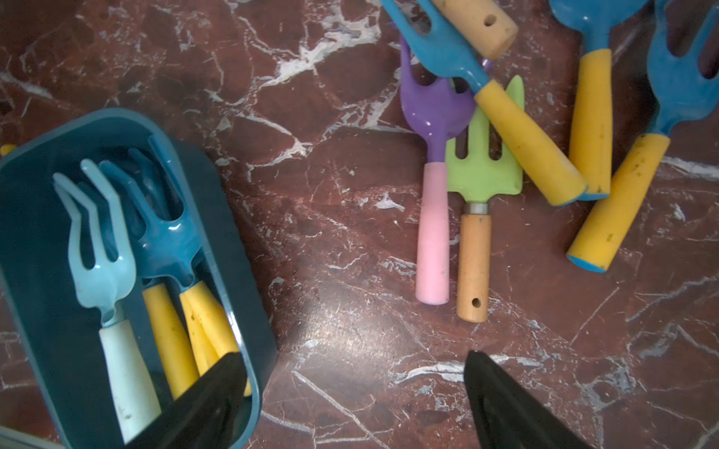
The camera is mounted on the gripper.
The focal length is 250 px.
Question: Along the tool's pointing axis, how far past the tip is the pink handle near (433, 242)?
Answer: approximately 107 mm

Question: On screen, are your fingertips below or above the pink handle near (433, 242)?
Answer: below

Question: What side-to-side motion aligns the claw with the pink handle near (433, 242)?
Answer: 61 mm to the right

